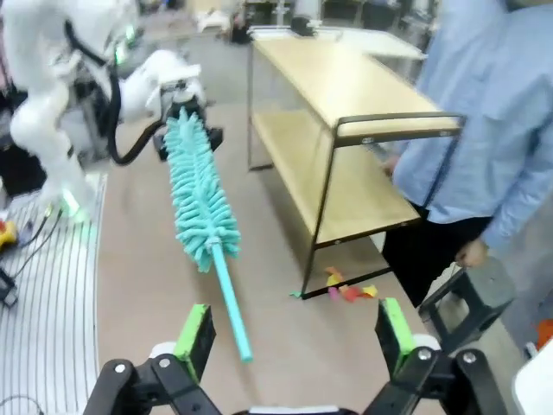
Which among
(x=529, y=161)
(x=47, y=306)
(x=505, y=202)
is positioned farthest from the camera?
(x=47, y=306)

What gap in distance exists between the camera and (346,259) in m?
0.61

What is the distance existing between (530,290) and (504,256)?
263mm

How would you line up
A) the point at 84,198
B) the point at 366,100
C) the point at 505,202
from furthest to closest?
the point at 84,198, the point at 505,202, the point at 366,100

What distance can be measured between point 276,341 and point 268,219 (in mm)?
281

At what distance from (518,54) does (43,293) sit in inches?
45.59

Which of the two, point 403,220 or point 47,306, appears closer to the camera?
point 403,220

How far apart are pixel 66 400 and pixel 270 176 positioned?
0.74m

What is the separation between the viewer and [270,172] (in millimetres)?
802

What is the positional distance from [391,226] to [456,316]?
93.7cm

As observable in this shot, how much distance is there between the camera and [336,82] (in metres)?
0.40

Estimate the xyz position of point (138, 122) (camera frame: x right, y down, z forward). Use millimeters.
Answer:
(-481, -347, 1057)

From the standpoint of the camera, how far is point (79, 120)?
6.803 feet

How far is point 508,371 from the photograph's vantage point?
39.18 inches

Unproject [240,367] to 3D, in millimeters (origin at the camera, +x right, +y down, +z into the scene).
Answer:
(-47, 245, 472)

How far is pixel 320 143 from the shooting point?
0.60 m

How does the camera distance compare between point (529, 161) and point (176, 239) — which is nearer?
point (529, 161)

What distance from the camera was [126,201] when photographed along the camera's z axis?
2.533 feet

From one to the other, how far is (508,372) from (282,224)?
1284mm

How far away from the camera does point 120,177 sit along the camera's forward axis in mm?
844

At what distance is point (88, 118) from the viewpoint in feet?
6.83

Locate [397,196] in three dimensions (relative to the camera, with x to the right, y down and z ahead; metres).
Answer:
(0.207, -0.033, 0.485)

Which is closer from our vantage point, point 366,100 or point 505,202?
point 366,100
